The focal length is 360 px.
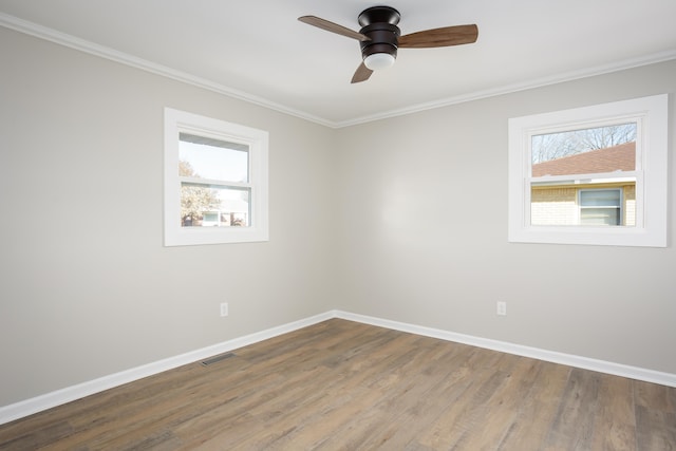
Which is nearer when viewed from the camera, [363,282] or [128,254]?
[128,254]

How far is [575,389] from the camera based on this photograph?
9.06 feet

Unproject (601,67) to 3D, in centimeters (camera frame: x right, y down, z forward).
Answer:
(219, -132, 303)

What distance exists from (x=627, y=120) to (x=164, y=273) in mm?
4103

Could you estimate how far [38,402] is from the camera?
2441 mm

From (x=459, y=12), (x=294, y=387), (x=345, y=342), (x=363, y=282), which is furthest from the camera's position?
(x=363, y=282)

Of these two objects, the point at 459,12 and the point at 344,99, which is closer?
the point at 459,12

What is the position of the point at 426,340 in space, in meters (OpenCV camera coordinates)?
(0.95, 1.23, 3.91)

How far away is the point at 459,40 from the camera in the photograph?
219 cm

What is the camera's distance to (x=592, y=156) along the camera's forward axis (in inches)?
127

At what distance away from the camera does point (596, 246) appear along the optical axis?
313cm

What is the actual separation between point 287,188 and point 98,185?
1956mm

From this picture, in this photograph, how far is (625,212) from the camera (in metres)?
3.07

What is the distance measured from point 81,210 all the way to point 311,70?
2.11 m

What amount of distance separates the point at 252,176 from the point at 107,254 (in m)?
1.60

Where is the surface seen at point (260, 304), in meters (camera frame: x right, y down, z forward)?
(-0.84, 0.86, 3.95)

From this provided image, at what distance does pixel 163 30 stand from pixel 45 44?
0.83 metres

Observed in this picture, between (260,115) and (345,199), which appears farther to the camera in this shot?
(345,199)

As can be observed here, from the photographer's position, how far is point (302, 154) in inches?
176

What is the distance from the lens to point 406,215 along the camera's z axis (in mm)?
4258

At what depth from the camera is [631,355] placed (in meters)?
2.97

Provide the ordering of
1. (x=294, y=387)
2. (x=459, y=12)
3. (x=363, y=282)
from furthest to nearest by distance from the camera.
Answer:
(x=363, y=282) > (x=294, y=387) > (x=459, y=12)

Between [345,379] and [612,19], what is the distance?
3144 millimetres
